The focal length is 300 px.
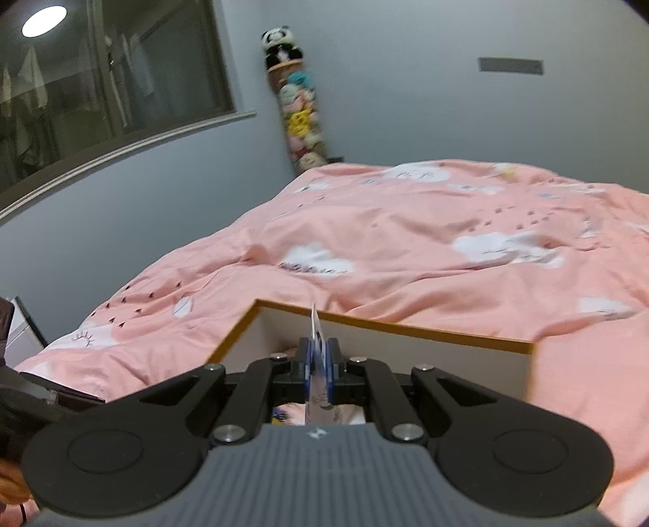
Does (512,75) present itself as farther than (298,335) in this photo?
Yes

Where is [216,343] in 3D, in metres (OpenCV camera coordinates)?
(-0.139, 0.096, 0.383)

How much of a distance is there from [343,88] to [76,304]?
213.5cm

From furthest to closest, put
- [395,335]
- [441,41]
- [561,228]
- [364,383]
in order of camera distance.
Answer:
[441,41], [561,228], [395,335], [364,383]

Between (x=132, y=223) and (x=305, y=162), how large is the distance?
135.1 cm

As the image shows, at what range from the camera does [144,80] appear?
49.79 inches

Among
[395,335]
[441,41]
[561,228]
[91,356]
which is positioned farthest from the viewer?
[441,41]

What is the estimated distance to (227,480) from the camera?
41mm

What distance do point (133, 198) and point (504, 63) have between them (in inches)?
89.41

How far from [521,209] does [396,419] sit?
694mm

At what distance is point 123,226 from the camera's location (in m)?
1.264

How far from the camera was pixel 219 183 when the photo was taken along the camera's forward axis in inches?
69.08

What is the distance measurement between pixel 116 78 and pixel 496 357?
1.902 m

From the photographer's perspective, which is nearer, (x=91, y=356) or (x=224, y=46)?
(x=91, y=356)

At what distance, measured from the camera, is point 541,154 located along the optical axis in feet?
4.781

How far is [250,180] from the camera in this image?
1964 mm

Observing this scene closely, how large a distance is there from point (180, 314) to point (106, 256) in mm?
1039

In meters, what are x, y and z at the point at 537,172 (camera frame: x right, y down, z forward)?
(0.767, -0.348, 0.830)

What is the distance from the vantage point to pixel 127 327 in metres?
0.499

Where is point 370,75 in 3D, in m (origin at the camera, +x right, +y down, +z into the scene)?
(0.344, -1.352, 1.758)

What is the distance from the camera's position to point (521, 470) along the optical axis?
37mm

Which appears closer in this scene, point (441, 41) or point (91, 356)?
point (91, 356)

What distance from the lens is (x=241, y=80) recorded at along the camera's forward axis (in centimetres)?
173.7
